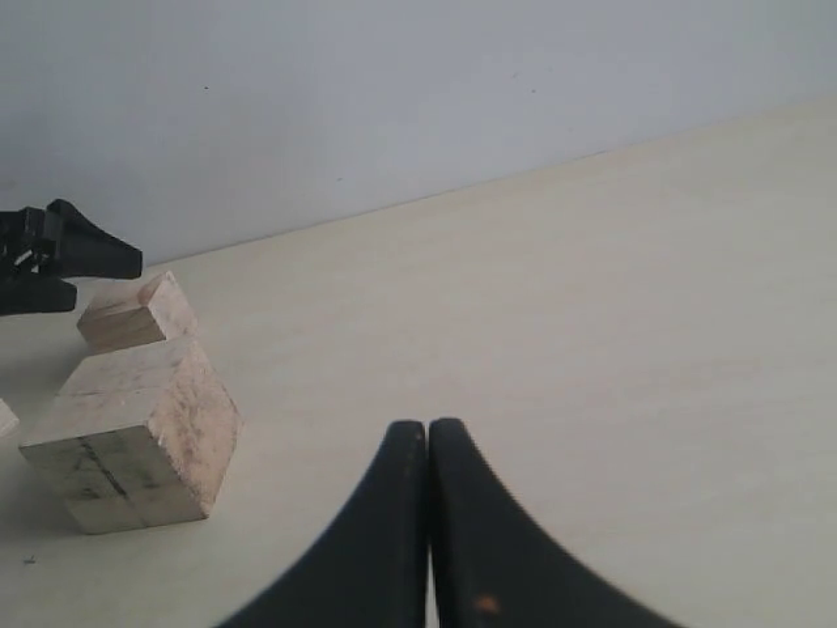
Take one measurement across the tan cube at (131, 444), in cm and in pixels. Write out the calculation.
True span ≈ 10.9 cm
Edge pixels: (112, 352), (149, 524)
Apparent span = √((149 - 112)² + (524 - 352)²) = 176 px
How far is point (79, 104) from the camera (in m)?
0.600
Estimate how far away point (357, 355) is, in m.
0.479
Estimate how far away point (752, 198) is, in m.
0.524
